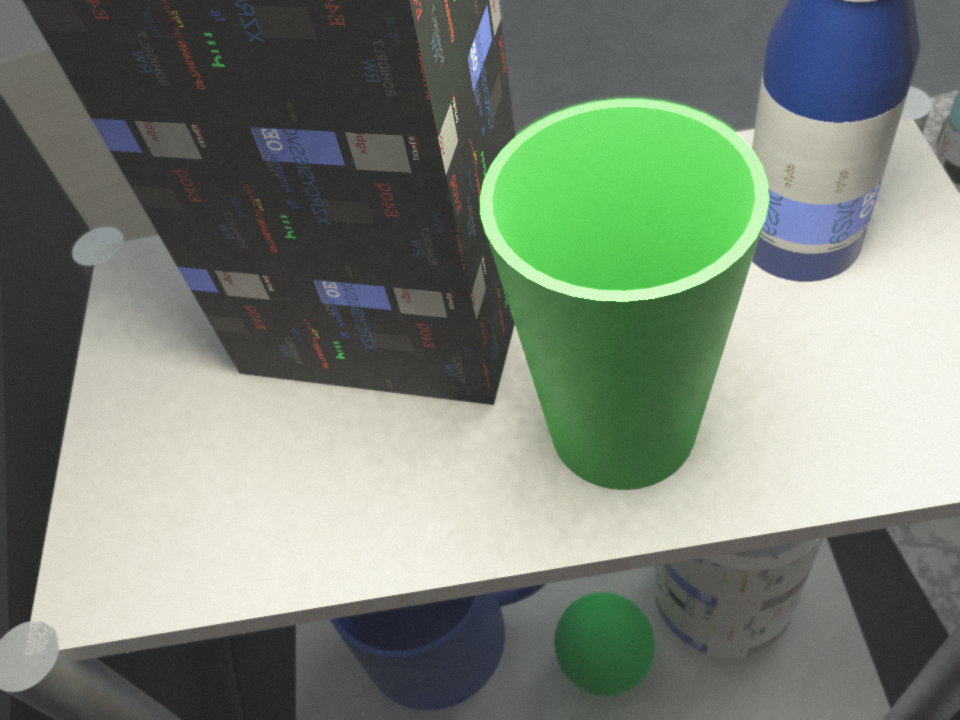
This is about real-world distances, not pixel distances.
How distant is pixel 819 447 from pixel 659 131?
11.6 cm

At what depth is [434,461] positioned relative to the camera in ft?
0.999

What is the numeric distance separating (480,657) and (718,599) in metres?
0.137

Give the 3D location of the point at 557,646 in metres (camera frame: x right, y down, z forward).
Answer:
(0.043, 0.159, 0.517)

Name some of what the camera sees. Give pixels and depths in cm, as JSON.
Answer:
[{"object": "ball", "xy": [604, 644], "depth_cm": 49.8}]

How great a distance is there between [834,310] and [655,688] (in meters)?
0.298

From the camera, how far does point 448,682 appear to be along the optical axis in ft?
1.677

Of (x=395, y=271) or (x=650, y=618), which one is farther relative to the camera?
(x=650, y=618)

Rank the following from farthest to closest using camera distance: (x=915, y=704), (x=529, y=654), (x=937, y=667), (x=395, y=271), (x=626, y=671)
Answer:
(x=529, y=654) → (x=626, y=671) → (x=915, y=704) → (x=937, y=667) → (x=395, y=271)

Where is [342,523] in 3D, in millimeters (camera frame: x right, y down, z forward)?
(-44, 52, 295)

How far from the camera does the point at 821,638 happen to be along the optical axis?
53.9cm

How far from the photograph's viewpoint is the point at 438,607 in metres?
0.575

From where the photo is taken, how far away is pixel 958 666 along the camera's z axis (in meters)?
0.392

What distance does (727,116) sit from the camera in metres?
2.150

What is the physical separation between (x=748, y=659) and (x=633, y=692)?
69 millimetres

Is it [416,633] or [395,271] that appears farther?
[416,633]

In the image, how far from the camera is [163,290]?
366 mm

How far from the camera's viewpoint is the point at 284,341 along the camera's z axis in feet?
1.019
